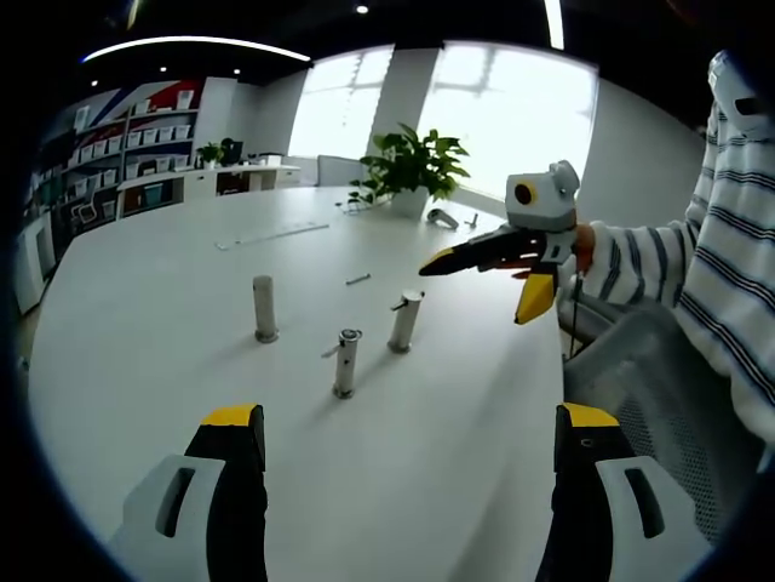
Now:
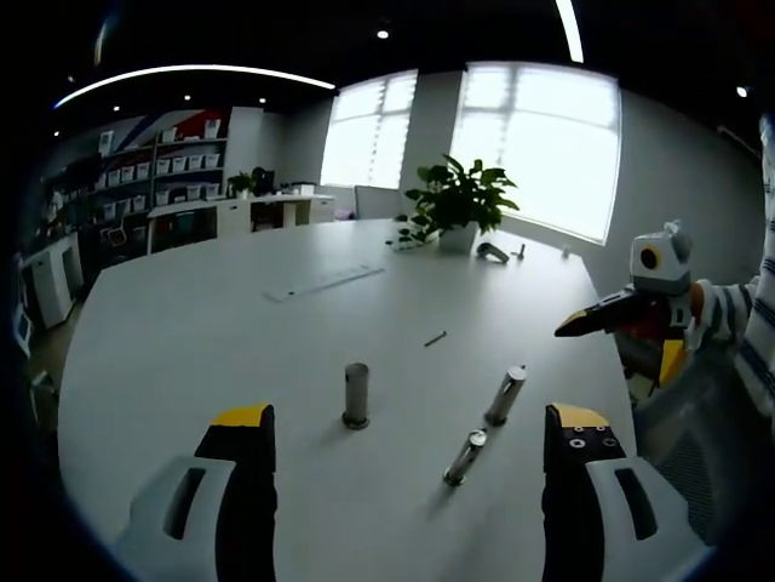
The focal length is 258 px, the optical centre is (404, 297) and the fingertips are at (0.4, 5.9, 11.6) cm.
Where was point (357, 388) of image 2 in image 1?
[263, 297]
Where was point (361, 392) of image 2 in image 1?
[268, 305]
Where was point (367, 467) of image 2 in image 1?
[266, 374]
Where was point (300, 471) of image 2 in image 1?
[208, 377]
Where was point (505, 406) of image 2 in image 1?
[404, 332]
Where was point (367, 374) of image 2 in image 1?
[272, 283]
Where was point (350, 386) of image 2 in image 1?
[257, 297]
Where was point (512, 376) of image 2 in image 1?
[407, 296]
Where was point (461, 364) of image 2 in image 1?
[379, 301]
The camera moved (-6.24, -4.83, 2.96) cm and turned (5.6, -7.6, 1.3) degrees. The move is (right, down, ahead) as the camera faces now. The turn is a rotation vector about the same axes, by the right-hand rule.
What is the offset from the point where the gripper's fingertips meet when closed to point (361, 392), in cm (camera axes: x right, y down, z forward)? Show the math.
Same point in image 1: (268, 305)
Lens distortion: too large to triangulate
Depth ≈ 19.7 cm
Right of the camera ≈ -3.5 cm
Down from the camera ≈ 7.7 cm
From the fingertips = (right, down, depth) − fingertips = (-3.5, 7.7, 19.7) − (0.4, 5.9, 11.6) = (-3.9, 1.8, 8.1) cm
If I closed now, would that point be between the fingertips? no
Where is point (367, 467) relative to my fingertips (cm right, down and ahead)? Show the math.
Same point in image 1: (266, 374)
Lens distortion: too large to triangulate
Depth ≈ 17.6 cm
Right of the camera ≈ -3.0 cm
Down from the camera ≈ 13.9 cm
From the fingertips = (right, down, depth) − fingertips = (-3.0, 13.9, 17.6) − (0.4, 5.9, 11.6) = (-3.4, 8.0, 6.0) cm
If I closed now, would that point be between the fingertips? no
